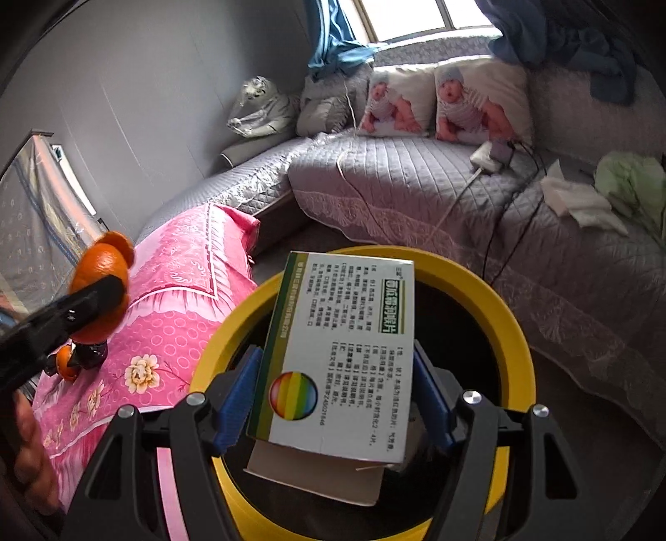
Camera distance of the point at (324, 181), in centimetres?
88.9
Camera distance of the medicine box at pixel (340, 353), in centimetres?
10.4
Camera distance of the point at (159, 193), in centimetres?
160.8
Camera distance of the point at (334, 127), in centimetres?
131.6
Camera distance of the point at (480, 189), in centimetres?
46.0
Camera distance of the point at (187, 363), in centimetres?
22.7
